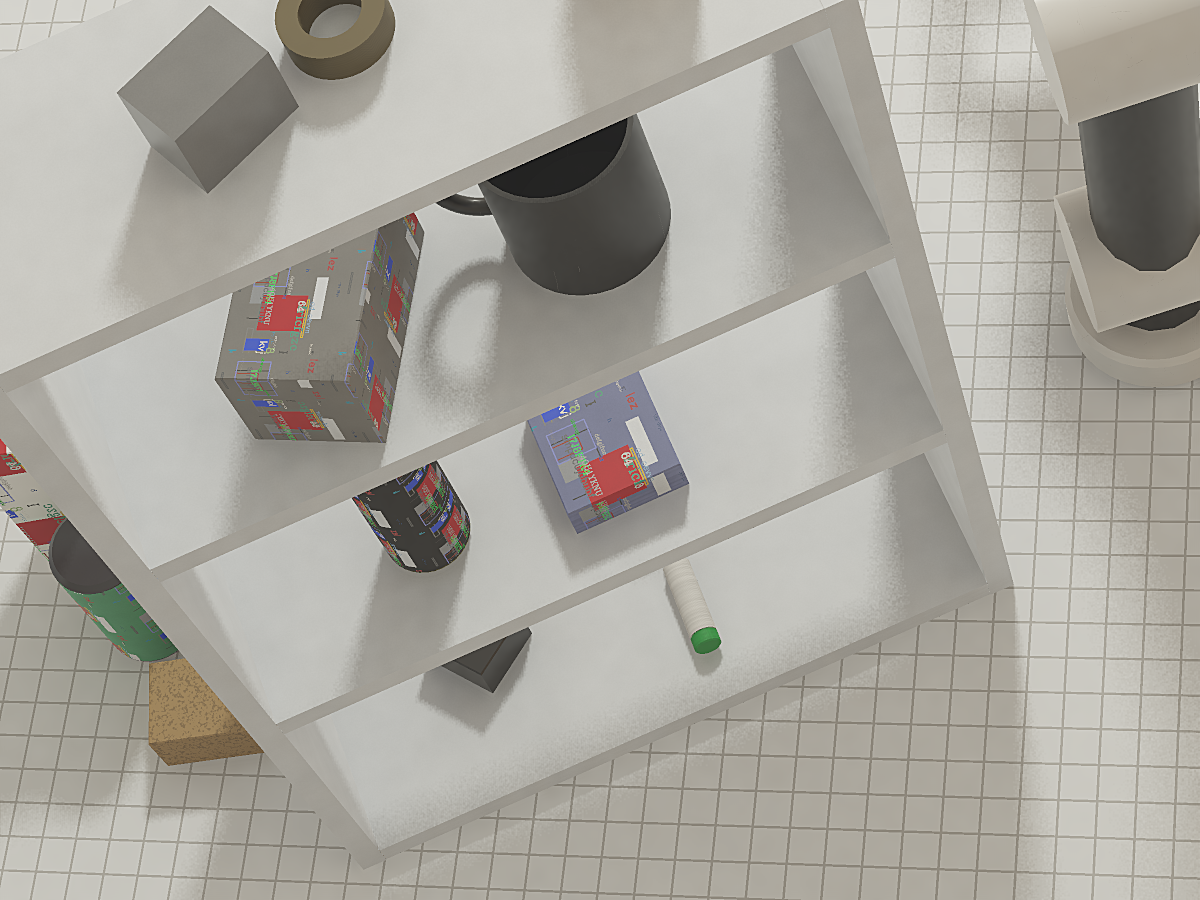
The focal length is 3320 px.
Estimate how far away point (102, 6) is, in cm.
251.5
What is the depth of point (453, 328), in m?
1.778
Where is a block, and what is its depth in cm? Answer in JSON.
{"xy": [208, 99], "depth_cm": 154.5}
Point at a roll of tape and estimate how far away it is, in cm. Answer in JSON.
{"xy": [340, 48], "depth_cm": 157.7}
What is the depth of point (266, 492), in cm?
175.8
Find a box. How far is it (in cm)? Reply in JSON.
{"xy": [607, 452], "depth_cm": 194.6}
